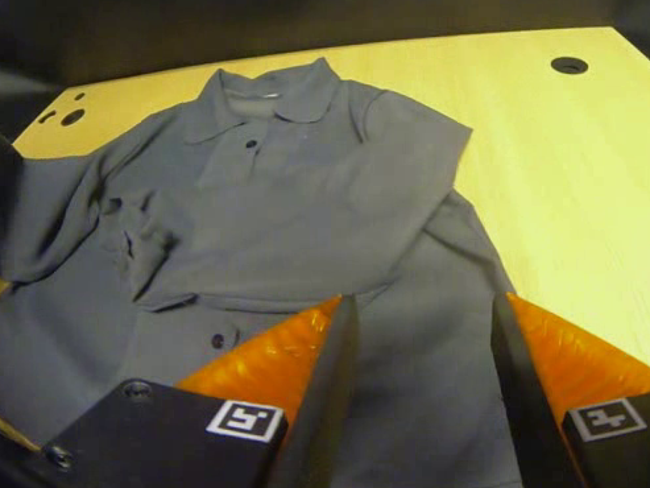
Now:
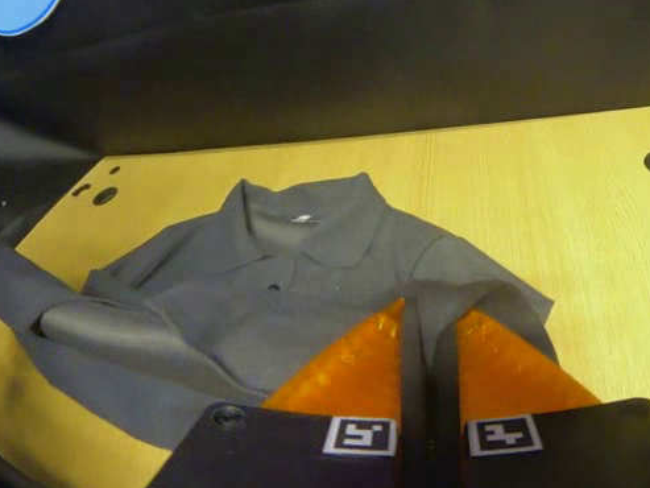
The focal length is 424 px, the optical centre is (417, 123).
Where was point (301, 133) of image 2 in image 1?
[260, 48]
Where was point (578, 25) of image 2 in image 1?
out of view
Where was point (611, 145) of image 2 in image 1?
[522, 52]
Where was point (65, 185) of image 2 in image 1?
[31, 114]
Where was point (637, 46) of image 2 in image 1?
out of view
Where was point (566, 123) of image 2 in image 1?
[485, 38]
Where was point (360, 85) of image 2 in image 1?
[316, 1]
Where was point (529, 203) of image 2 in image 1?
[455, 88]
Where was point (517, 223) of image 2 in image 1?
[446, 101]
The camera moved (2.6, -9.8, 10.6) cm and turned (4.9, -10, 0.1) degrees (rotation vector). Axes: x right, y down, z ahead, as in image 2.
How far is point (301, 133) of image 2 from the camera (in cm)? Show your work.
Same point in image 1: (260, 48)
Lens distortion: too large to triangulate
Estimated depth ≈ 58.5 cm
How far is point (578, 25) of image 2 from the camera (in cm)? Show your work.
Same point in image 1: out of view, so can't triangulate
Estimated depth ≈ 44.0 cm
